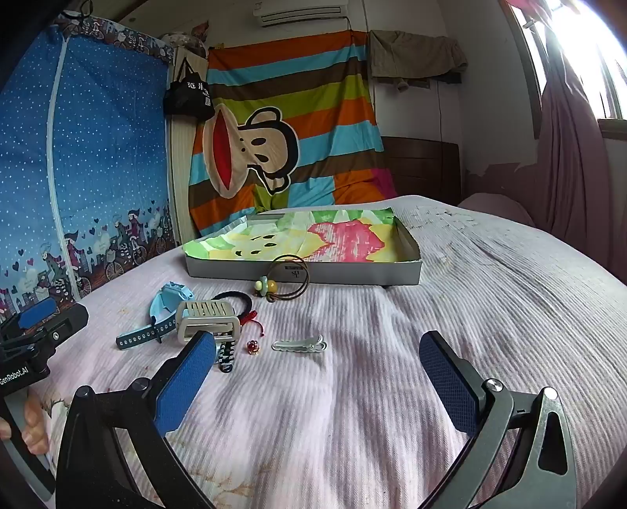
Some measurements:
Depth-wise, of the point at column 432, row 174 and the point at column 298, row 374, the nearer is the point at column 298, row 374.
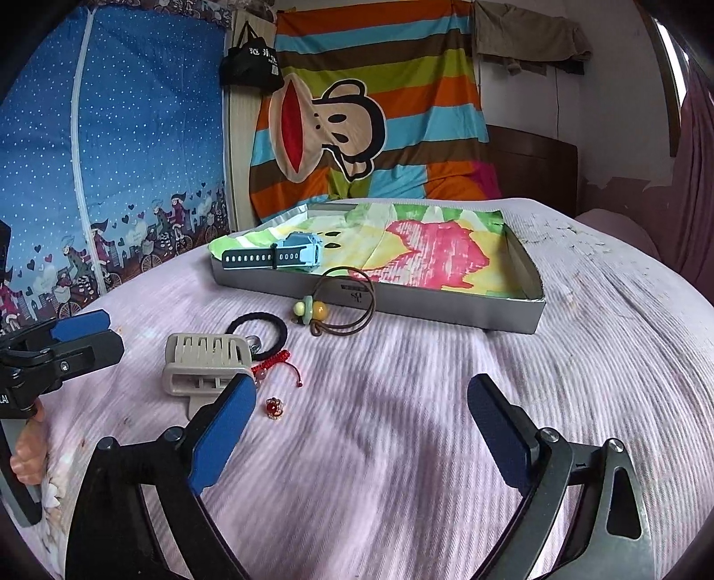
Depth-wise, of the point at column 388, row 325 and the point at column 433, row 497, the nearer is the point at column 433, row 497.
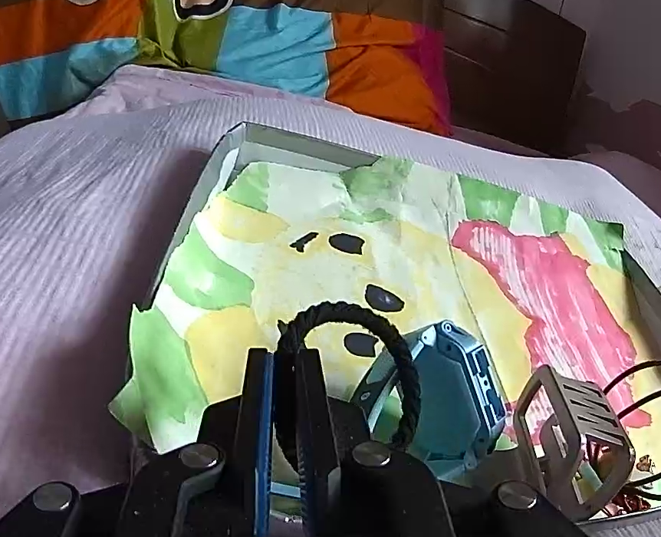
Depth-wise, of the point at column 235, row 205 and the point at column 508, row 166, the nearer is the point at column 235, row 205.
